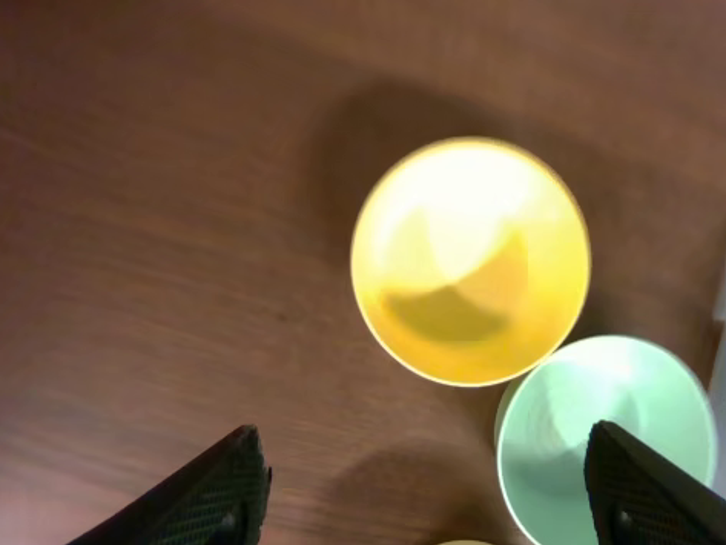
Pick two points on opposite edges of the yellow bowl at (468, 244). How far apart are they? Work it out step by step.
Physical span ≈ 12.5 cm
Edges: (470, 138), (470, 386)
Apparent span = 386 - 138 = 248 px
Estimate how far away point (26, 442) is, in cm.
26.3
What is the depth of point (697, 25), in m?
0.325
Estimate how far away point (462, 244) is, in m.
0.296
